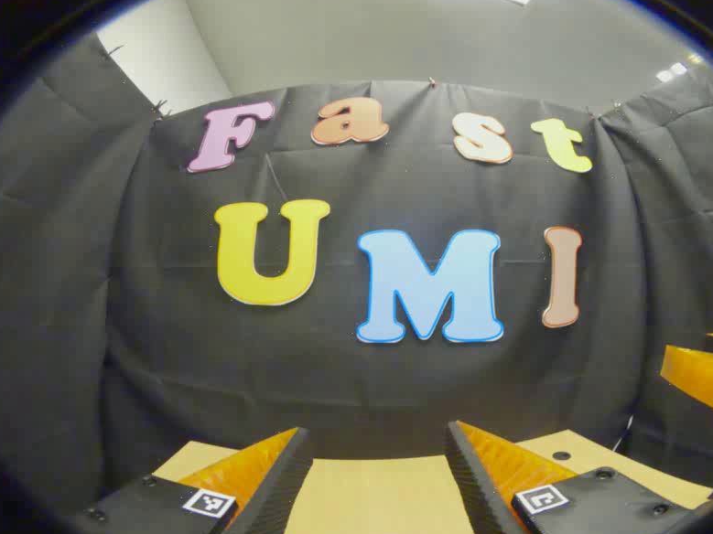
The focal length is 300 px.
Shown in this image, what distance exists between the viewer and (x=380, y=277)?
763mm

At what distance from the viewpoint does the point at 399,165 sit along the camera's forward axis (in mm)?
819

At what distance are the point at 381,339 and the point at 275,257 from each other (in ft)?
1.260

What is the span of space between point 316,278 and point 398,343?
29.4 centimetres

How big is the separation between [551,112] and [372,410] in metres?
1.359

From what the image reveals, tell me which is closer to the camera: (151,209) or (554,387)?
(554,387)

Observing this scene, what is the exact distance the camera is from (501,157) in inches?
31.40

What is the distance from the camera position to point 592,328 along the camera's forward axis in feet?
2.251

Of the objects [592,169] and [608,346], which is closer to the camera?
[608,346]

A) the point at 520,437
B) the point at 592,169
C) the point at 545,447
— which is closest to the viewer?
the point at 545,447

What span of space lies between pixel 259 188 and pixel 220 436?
87.9cm

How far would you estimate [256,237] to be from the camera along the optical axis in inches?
31.74

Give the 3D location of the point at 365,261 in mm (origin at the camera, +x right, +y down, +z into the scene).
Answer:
(24, -16, 779)

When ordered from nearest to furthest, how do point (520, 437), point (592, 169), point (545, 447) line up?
1. point (545, 447)
2. point (520, 437)
3. point (592, 169)

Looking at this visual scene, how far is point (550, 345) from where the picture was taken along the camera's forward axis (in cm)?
69.3

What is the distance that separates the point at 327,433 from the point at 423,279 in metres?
0.557

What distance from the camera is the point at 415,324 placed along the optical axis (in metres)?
0.735

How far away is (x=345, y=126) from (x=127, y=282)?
95.3 centimetres

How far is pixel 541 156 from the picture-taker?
0.790 m

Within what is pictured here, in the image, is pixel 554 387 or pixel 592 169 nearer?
pixel 554 387

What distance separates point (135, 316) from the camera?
2.560ft

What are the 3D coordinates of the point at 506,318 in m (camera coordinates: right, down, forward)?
(0.412, 0.154, 0.716)

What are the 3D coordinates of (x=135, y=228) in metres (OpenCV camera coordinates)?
(-0.799, -0.185, 0.835)
